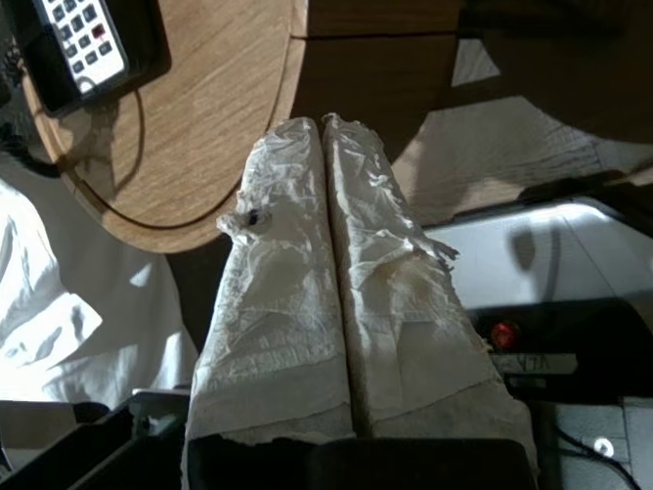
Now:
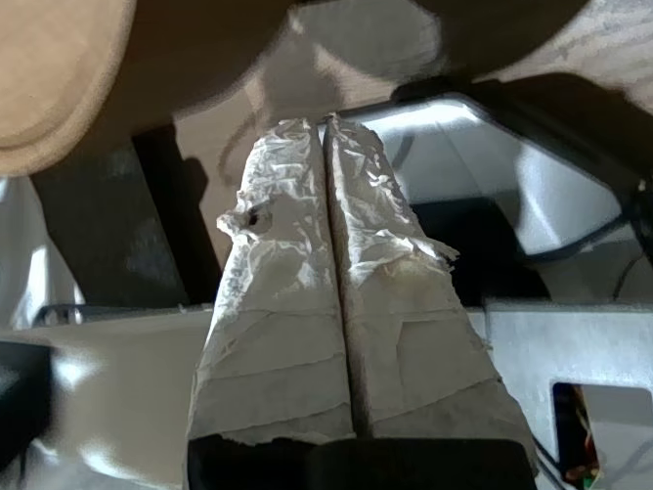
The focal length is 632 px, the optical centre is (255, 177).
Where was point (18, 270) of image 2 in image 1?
[154, 352]
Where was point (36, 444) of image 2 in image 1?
hidden
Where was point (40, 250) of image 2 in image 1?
[174, 336]
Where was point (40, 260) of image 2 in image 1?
[174, 345]
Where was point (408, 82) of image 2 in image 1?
[535, 184]
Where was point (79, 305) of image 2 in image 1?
hidden
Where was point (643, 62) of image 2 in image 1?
out of view
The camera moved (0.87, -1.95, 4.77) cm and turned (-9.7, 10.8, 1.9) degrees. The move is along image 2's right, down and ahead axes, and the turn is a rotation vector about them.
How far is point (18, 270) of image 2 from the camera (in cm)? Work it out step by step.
Match in image 1: (154, 352)
Lens distortion: small
Corrected for the turn = (154, 352) rotated by (9.7, -10.8, -1.9) degrees = (36, 252)
Shift in x = 36 - 18 = 18 px
Pixels from centre = 36 - 255 = -219 px
Depth = (focal length * move right - pixels from centre * move ahead) / shift = (632 * 0.87 - (-219) * 4.77) / 18 = (549.84 - (-1044.63)) / 18 = 1594.47 / 18 = 88.6 cm
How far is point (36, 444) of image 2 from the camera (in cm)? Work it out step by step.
Match in image 1: hidden, so can't triangulate
Estimated depth ≈ 31.4 cm
